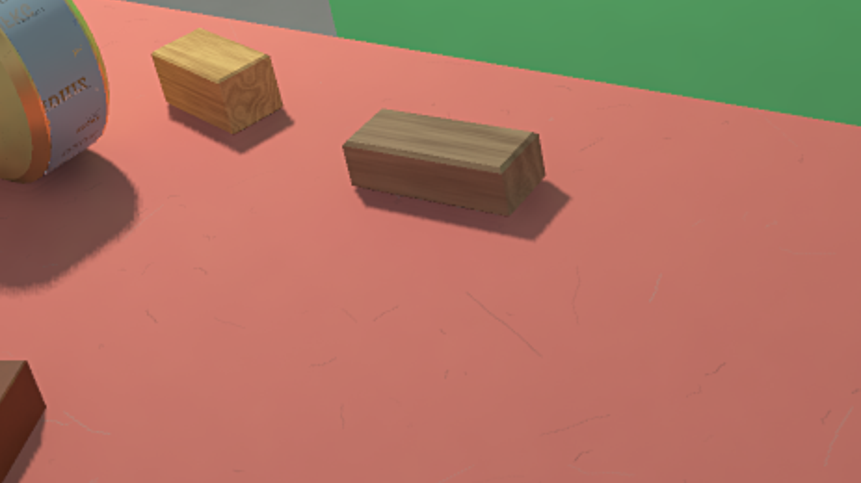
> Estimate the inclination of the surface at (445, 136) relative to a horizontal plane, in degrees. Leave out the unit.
0
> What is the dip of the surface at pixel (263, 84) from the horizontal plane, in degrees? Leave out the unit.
90
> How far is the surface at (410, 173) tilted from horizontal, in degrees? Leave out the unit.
90
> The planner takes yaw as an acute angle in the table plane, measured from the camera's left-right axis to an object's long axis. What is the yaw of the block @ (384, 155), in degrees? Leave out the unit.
32
